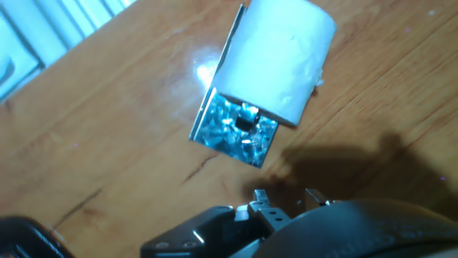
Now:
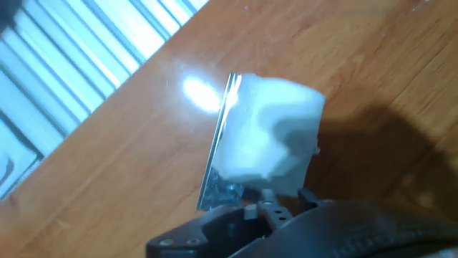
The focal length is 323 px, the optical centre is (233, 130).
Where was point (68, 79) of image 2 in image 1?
out of view
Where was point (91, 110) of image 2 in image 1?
[96, 27]
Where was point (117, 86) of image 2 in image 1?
[126, 4]
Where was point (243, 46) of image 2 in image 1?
out of view
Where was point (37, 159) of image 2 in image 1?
[38, 67]
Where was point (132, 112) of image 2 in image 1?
[138, 33]
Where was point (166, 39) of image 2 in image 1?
out of view
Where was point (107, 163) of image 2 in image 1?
[107, 81]
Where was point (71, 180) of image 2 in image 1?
[69, 93]
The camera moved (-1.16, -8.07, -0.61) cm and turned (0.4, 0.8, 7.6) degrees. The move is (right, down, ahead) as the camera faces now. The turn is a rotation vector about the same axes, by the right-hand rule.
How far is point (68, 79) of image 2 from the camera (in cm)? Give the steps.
Same point in image 1: out of view, so can't triangulate
Estimated depth ≈ 42.2 cm
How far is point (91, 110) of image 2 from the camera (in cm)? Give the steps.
Same point in image 1: (96, 27)
Lens distortion: small
With the camera's turn undone = (96, 27) rotated by (-0.4, -0.8, -7.6) degrees = (79, 48)
Disparity in y = 48 − 110 = -62 px
Pixels from centre = 48 − 130 = -82 px
Depth = (focal length × move down − pixels from centre × move ahead) / disparity = (323 × (-8.07) − (-82) × (-0.61)) / (-62) = (-2606.61 − 50.02) / (-62) = -2656.63 / (-62) = 42.8 cm
